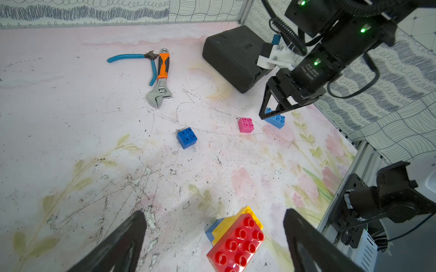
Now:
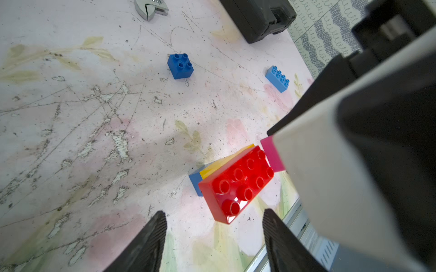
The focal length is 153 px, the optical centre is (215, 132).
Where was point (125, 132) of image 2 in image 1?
[151, 206]
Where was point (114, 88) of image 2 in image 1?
[140, 172]
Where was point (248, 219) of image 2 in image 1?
[265, 264]
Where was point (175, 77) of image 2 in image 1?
[184, 148]
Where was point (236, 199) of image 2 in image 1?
[234, 266]
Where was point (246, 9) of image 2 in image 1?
[233, 70]
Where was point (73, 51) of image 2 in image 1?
[111, 153]
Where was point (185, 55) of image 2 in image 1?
[189, 129]
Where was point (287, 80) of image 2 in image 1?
[283, 117]
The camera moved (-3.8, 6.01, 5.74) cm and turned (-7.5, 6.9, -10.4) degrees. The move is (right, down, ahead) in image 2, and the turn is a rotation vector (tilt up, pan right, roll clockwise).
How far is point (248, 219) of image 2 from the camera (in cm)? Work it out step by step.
In image 1: (265, 264)
Lens distortion: small, but non-square pixels can throw off triangulation
Depth by eye ~ 24.9 cm
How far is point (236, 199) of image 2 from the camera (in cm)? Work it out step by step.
In image 1: (234, 266)
Lens distortion: small, but non-square pixels can throw off triangulation
Depth by eye ~ 11.5 cm
